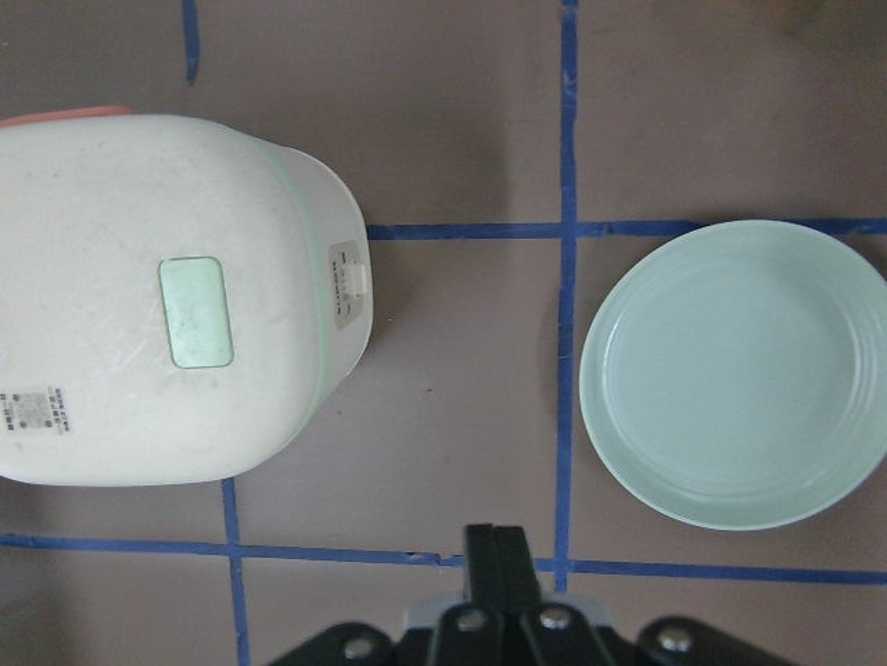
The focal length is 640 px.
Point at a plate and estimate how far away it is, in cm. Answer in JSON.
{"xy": [735, 387], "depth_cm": 41.7}
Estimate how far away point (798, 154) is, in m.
0.392
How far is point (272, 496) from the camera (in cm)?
47.5
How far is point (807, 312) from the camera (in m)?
0.402
